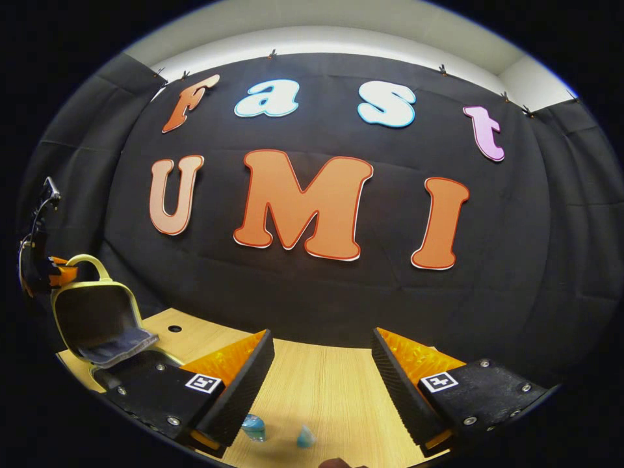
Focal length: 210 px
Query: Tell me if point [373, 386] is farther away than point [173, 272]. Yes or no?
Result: no
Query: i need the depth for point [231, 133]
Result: around 56.2 cm
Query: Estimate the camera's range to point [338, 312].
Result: around 57.0 cm
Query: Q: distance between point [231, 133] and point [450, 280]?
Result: around 85.4 cm
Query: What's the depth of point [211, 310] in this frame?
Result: around 61.5 cm
